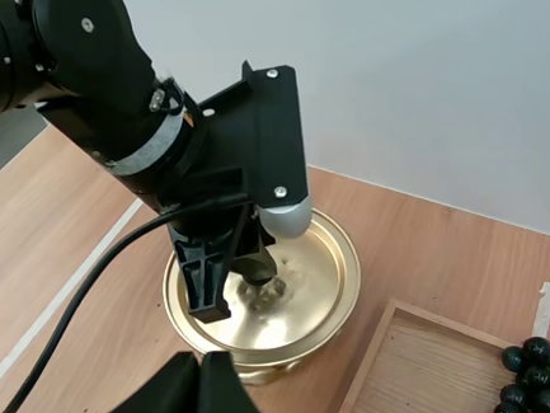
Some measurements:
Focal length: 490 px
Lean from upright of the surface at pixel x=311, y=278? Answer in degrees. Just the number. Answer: 87
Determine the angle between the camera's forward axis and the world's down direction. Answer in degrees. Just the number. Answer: 41
